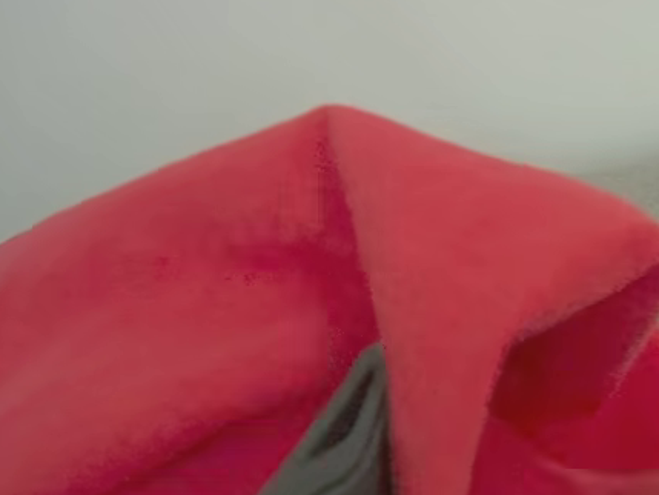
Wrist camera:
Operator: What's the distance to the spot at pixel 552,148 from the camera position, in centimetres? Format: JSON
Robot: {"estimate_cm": 39.8}
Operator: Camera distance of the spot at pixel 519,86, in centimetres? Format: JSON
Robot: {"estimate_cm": 36.9}
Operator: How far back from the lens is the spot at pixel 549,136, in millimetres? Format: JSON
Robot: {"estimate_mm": 391}
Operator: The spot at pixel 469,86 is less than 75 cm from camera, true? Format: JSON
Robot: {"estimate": true}
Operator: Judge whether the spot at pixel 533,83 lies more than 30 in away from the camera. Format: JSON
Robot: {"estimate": false}
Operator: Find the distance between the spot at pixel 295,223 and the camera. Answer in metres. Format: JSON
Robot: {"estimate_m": 0.144}
